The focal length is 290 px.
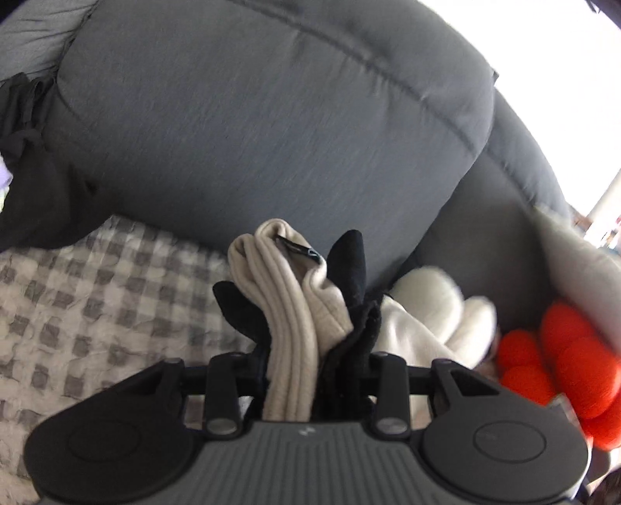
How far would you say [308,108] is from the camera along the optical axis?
0.265 m

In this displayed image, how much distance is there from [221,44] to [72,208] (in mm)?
225

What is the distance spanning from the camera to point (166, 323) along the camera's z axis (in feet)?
0.783

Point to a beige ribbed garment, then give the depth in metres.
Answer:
[289, 310], 0.114 metres

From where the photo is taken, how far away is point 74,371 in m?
0.160

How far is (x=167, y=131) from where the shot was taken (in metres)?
0.239

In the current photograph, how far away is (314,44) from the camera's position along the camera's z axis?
25.0cm

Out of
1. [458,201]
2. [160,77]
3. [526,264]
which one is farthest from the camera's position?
[526,264]

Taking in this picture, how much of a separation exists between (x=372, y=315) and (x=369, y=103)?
0.266 meters

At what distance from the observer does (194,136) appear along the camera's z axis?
24.7cm

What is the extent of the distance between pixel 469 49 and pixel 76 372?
23.74 inches

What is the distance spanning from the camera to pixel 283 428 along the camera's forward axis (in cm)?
6.2

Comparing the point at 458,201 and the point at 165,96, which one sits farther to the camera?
the point at 458,201

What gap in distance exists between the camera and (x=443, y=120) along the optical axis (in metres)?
0.316

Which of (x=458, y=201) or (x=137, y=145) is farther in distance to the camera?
(x=458, y=201)

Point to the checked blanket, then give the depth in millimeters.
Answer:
[78,310], 193 millimeters

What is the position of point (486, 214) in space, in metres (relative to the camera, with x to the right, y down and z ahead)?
(0.306, -0.101, 0.419)

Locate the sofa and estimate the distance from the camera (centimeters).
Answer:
(271, 136), 26.4 centimeters

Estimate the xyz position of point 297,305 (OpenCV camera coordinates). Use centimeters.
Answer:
(-0.4, 1.2, 11.4)

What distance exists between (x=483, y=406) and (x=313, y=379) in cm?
5.9
